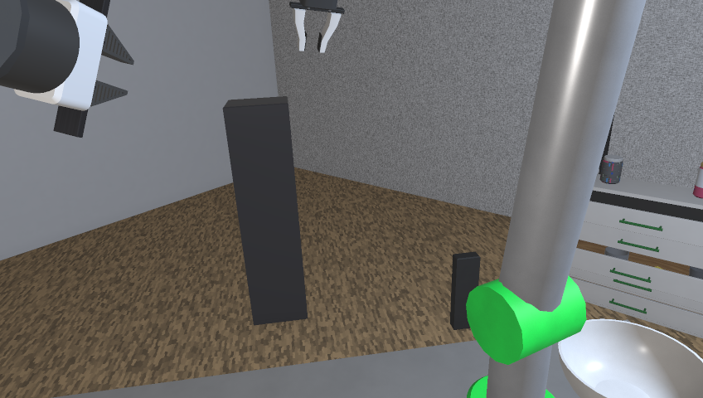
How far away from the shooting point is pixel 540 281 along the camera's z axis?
0.38 m

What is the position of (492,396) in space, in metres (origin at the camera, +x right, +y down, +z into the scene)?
(0.141, 0.199, 0.460)

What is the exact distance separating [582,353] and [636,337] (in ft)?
0.22

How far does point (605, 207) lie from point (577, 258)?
26.9 cm

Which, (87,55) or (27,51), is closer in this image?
(27,51)

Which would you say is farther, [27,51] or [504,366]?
[504,366]

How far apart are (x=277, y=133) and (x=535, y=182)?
1.59 m

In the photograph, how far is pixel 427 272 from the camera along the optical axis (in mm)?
2548

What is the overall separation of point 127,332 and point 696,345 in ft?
8.21

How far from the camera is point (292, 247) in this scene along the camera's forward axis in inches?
80.51

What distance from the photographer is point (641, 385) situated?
1.737 feet

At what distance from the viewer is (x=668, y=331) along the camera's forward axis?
2.00 metres

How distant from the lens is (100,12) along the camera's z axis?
0.34 metres

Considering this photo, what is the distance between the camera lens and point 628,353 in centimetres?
55.3

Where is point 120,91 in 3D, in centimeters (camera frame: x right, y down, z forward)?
(-19.3, -9.0, 38.2)

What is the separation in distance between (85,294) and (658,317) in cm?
283.1

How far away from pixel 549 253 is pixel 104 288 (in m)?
2.69

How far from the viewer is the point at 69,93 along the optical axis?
1.043ft

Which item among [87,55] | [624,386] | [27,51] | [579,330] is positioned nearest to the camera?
[27,51]

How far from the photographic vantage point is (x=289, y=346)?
2.01 m

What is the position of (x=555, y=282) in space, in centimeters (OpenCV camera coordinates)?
(17.1, 7.0, 38.5)

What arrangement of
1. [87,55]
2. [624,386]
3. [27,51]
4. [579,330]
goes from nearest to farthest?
[27,51]
[87,55]
[579,330]
[624,386]
